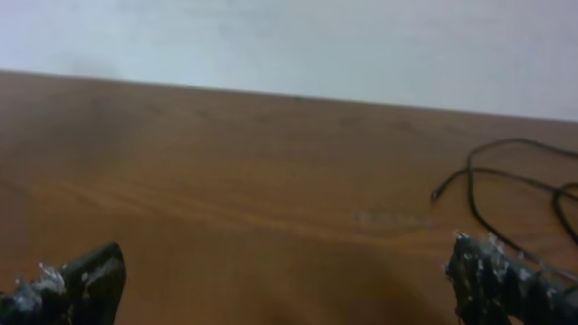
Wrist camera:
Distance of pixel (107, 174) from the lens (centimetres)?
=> About 39.3 cm.
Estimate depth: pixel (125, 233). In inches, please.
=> About 12.4 in.
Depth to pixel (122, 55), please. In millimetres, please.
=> About 623 mm.
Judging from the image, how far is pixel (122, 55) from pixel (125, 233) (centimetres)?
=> About 44.8 cm.
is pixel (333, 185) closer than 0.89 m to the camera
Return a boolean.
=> True
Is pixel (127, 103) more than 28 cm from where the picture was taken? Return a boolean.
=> True
